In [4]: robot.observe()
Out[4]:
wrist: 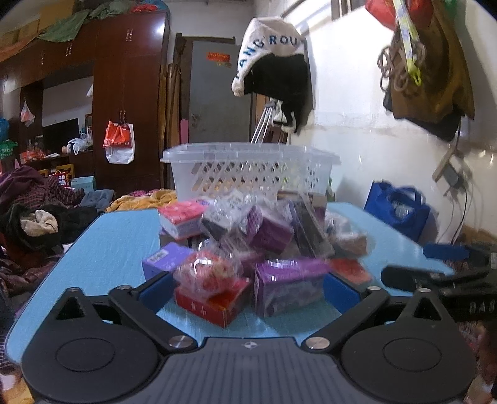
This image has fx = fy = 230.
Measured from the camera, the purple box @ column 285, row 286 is 18.9 centimetres away.
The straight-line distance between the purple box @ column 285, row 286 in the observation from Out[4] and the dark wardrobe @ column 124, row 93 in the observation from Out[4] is 258.4 centimetres.
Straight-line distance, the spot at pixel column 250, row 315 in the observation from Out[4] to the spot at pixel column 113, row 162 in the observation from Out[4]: 248.3 centimetres.
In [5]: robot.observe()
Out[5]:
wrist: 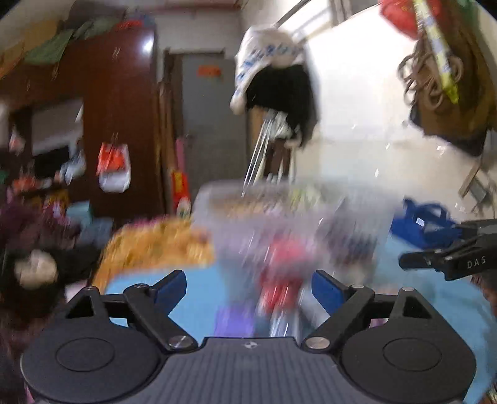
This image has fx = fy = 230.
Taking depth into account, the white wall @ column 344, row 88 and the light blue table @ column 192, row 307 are 119.5 centimetres apart.
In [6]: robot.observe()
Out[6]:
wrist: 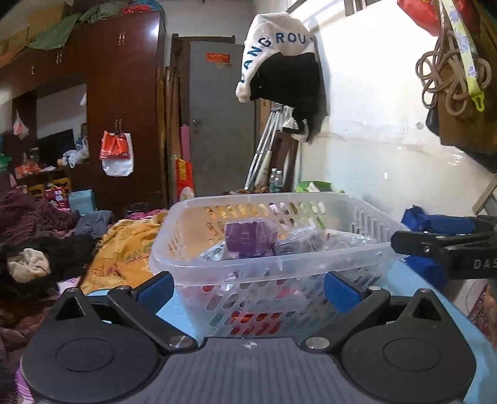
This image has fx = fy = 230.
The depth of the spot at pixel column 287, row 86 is 111.8 centimetres.
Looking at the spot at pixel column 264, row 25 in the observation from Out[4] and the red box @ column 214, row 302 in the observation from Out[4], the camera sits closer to the red box @ column 214, row 302 in the observation from Out[4].
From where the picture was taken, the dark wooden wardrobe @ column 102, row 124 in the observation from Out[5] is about 186.0 centimetres away.
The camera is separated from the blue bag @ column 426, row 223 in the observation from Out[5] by 60.6 centimetres.
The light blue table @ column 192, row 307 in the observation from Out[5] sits 28.4 centimetres from the camera.
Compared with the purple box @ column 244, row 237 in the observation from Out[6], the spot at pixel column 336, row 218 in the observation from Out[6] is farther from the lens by 12.8 centimetres.
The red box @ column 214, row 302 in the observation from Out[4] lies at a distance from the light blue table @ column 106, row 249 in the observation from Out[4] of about 22.7 centimetres.
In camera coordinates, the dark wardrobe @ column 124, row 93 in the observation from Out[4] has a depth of 191.2 centimetres.
